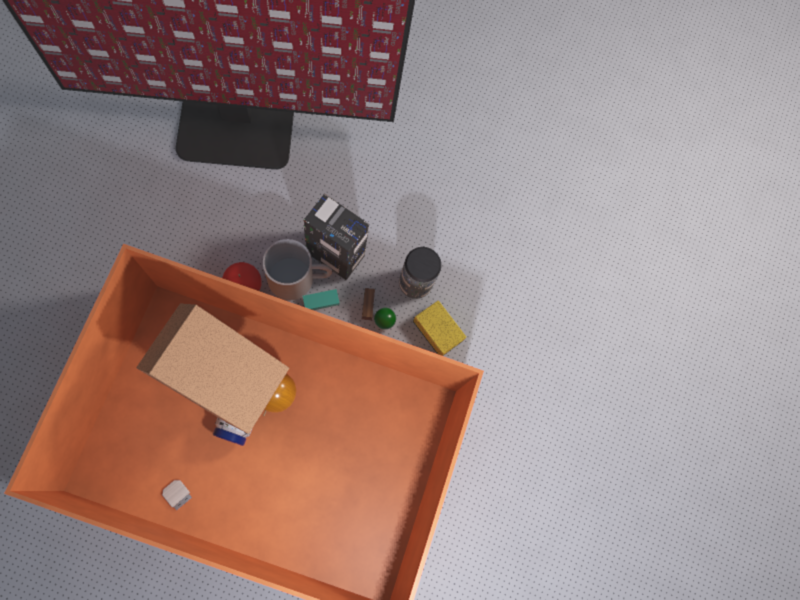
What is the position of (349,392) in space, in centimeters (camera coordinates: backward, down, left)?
(-132.3, 16.9, 9.3)

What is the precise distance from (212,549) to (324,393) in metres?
0.32

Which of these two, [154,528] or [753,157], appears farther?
[753,157]

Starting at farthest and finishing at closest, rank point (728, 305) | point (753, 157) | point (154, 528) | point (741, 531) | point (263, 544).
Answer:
1. point (753, 157)
2. point (728, 305)
3. point (741, 531)
4. point (263, 544)
5. point (154, 528)

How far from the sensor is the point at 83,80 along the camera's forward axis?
50.98 inches

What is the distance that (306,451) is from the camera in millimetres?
1289

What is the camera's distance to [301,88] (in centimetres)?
127.9

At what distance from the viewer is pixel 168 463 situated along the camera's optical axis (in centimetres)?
126.2

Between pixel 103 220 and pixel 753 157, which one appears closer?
pixel 103 220

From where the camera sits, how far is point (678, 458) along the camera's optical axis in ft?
4.44

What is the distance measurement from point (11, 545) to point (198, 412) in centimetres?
36.7

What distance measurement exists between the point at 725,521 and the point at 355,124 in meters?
1.04

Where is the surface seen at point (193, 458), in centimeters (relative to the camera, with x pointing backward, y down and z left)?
(-126.8, 27.8, 36.2)

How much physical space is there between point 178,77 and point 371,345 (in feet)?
1.91

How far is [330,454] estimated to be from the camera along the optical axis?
1291mm

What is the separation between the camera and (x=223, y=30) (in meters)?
1.13

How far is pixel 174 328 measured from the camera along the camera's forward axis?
1.07m
